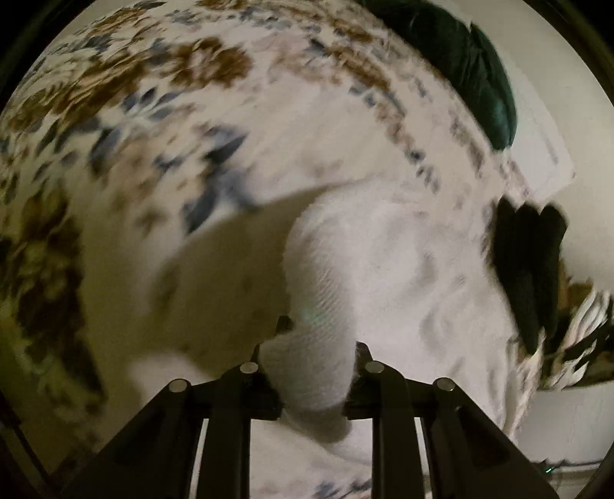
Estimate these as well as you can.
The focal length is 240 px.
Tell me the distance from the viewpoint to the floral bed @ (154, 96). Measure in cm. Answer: About 15.3 centimeters
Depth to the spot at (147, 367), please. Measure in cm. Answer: About 12.1 centimeters
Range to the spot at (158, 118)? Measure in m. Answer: About 0.154 meters
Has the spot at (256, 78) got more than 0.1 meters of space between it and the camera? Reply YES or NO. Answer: YES
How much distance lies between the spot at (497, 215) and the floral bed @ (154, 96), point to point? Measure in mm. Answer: About 663 millimeters
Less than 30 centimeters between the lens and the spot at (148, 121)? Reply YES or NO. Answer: YES
